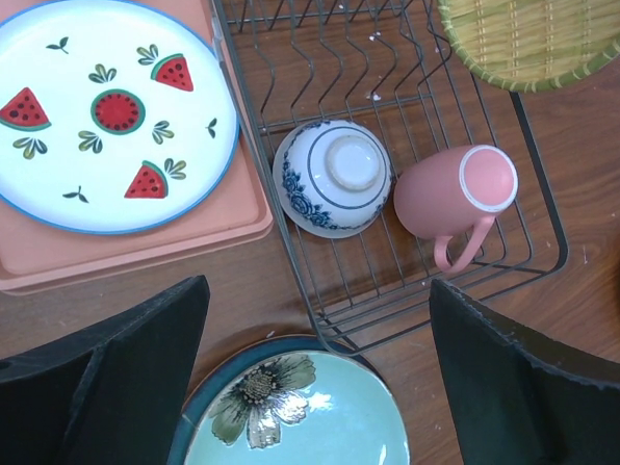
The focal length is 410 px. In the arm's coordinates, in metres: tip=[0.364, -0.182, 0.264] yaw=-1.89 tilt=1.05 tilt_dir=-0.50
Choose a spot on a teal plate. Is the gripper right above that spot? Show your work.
Teal plate: pixel (349, 433)
Spot straight below the gripper: (247, 289)
Offset right in the picture ~ 0.095 m
Offset up in the picture ~ -0.132 m
Picture right, in the arm's axes = (cos(yaw), sin(yaw)) = (cos(-1.89), sin(-1.89)) = (-0.314, -0.949)
Picture up, in the arm's axes = (-sin(yaw), cos(yaw)) = (0.949, -0.314)
Move = offset right * picture right + offset up * picture up = 0.095 * (-0.314, -0.949) + (-0.132) * (0.949, -0.314) = (-0.155, -0.049) m
Goal = tip + move = (0.364, -0.182) + (-0.155, -0.049) = (0.209, -0.231) m
Distance to move = sqrt((-0.155)**2 + (-0.049)**2) = 0.163 m
Lined up (within 0.02 m)? 0.163 >= 0.02, so no
